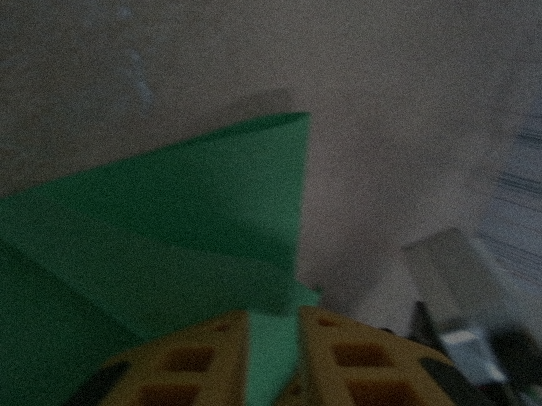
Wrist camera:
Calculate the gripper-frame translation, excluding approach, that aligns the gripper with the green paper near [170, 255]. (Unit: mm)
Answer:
left 24, up 26
